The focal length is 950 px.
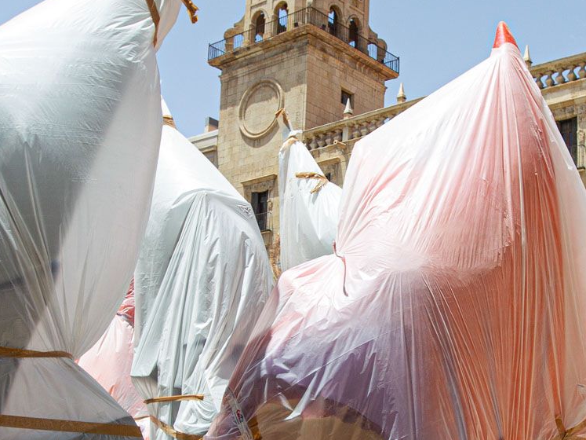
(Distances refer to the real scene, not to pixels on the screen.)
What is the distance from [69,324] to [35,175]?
61 centimetres

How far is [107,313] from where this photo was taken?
4195 mm

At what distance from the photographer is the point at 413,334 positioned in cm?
399

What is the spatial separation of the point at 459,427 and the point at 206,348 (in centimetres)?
283

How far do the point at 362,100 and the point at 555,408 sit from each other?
32.1 metres

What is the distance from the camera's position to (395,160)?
4.81 meters

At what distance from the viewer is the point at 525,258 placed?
173 inches

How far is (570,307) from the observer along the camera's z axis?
15.1 feet

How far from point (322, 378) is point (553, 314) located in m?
1.23

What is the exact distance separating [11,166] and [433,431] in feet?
6.62

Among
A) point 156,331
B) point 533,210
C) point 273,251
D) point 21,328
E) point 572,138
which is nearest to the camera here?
point 21,328

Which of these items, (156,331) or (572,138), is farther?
(572,138)

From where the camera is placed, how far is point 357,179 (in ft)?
16.4

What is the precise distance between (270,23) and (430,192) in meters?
32.0

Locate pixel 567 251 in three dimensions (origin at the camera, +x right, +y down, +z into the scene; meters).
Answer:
(1.35, 0.16, 4.62)

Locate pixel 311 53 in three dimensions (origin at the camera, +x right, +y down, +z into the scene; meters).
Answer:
(0.70, -5.70, 33.74)

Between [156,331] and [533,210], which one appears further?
[156,331]

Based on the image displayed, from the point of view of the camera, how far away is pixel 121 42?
4.32 meters

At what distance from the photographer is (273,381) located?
163 inches

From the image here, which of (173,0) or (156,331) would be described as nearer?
(173,0)

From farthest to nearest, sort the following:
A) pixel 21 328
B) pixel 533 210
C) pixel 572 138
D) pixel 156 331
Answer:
pixel 572 138 > pixel 156 331 > pixel 533 210 > pixel 21 328

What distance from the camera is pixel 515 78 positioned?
4832 millimetres

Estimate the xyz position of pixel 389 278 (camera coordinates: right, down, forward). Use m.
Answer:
(0.43, 0.26, 4.14)
